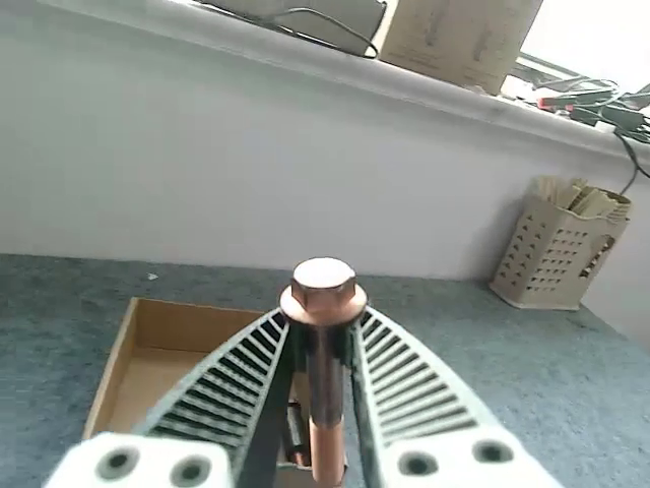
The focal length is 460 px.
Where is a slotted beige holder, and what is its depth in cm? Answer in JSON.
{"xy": [557, 249], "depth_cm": 60.8}
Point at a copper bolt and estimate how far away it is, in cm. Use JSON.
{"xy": [324, 347], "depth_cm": 11.8}
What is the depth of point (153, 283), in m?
0.48
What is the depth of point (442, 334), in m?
0.54
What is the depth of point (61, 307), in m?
0.41
